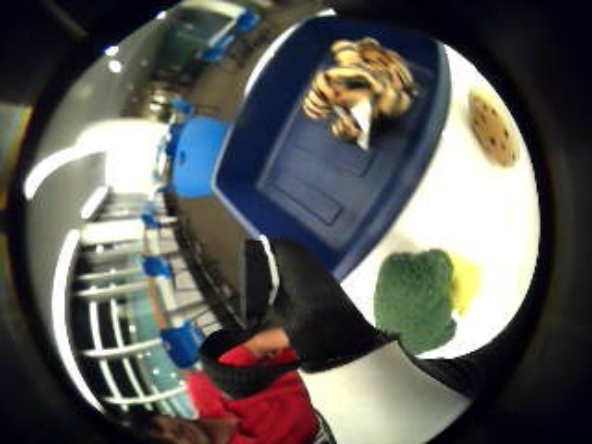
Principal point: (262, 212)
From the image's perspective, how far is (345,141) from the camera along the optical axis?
0.606 ft
